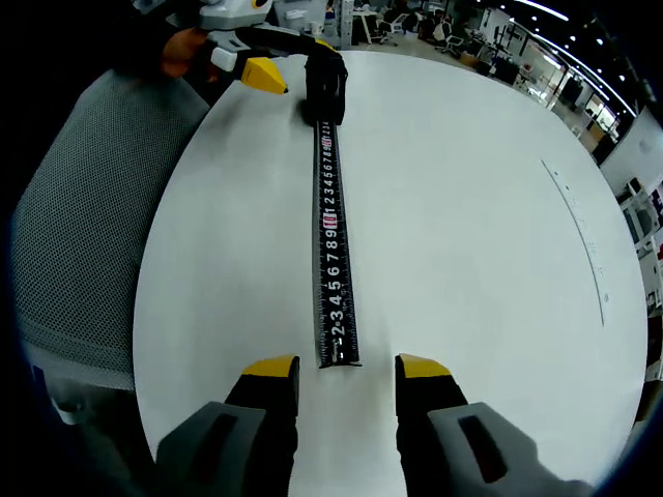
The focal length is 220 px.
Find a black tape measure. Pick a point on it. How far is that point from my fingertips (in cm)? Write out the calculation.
Where the fingertips would meet: at (346, 355), depth ≈ 12.5 cm
Black tape measure: at (333, 276), depth ≈ 14.6 cm
Ahead = object depth - fingertip depth = 14.6 - 12.5 = 2.1 cm
Right of the fingertips ≈ -0.8 cm
Down from the fingertips ≈ -4.7 cm
Distance = sqrt(ahead^2 + right^2 + down^2) = sqrt(2.1^2 + (-0.8)^2 + (-4.7)^2) = 5.2 cm
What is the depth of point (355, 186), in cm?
19.1
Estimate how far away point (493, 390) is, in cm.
11.9
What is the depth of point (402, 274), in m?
0.159
